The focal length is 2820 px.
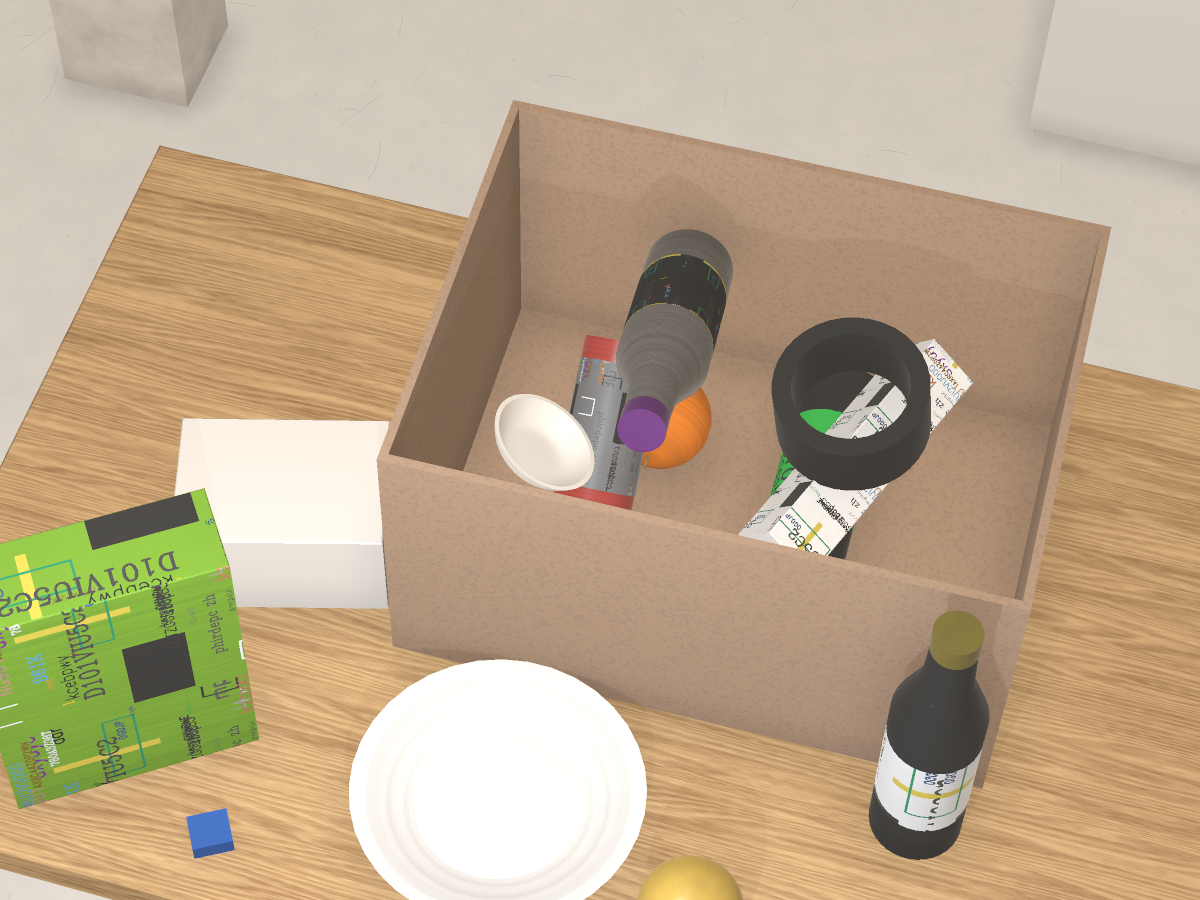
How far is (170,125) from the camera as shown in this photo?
316.1 centimetres

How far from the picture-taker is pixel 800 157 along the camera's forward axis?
3150mm

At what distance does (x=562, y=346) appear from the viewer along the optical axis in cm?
202.2

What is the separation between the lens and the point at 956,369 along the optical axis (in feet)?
6.12

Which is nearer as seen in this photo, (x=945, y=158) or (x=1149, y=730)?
(x=1149, y=730)

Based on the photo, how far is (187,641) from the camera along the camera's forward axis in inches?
67.54

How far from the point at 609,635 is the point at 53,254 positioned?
4.694ft

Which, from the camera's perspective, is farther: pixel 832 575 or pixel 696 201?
pixel 696 201

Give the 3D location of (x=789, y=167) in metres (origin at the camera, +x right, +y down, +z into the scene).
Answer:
(0.124, -0.184, 1.840)

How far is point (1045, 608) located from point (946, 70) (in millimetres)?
1430

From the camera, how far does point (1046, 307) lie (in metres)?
1.89

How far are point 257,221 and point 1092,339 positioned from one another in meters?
1.21

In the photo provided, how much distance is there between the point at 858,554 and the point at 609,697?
0.20 metres

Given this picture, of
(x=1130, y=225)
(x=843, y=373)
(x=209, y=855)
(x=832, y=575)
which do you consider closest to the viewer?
(x=832, y=575)

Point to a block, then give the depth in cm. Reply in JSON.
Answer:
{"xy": [210, 833], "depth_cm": 178.7}

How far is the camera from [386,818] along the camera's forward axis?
179.5cm

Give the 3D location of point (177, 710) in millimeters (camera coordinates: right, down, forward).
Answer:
(-266, 164, 1776)

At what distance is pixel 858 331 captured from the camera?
1.81 meters
